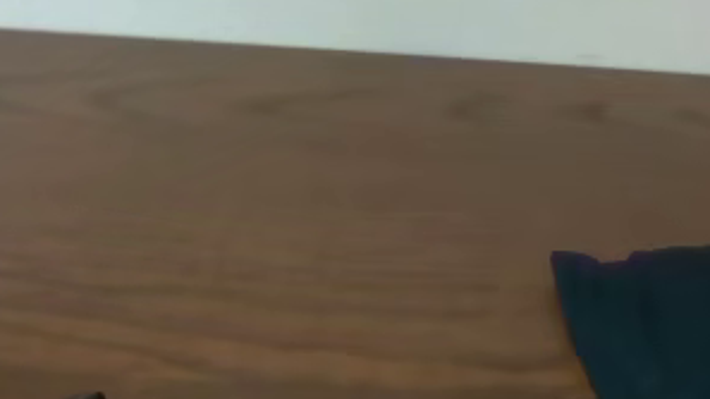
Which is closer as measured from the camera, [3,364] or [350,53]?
[3,364]

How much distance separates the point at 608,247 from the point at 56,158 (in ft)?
1.043

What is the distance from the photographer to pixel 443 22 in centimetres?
58.2

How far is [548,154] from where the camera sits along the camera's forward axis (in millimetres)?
478

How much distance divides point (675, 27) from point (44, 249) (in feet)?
1.462

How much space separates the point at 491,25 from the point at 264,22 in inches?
6.79

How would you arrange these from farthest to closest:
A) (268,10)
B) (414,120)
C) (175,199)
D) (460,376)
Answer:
1. (268,10)
2. (414,120)
3. (175,199)
4. (460,376)

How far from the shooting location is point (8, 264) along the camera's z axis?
1.315 feet

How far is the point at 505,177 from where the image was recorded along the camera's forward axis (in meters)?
0.455

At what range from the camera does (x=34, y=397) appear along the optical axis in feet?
1.080

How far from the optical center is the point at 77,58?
599 millimetres

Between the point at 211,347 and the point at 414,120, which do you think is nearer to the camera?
the point at 211,347

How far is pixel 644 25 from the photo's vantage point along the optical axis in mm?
559

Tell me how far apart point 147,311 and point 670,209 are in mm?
280

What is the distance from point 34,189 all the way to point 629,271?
1.052ft

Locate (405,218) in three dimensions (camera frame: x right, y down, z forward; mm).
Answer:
(28, 10, 422)

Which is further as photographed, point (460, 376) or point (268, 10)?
point (268, 10)

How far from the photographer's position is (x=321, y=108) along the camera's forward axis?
0.531 meters

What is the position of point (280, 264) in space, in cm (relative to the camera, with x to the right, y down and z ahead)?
(-3.4, 3.1, 39.4)

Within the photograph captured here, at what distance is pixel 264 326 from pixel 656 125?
1.003ft

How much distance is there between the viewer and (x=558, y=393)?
317 mm

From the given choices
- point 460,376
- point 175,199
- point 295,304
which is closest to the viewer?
point 460,376

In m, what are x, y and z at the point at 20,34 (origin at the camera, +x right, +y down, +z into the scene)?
(-0.250, -0.127, 0.638)
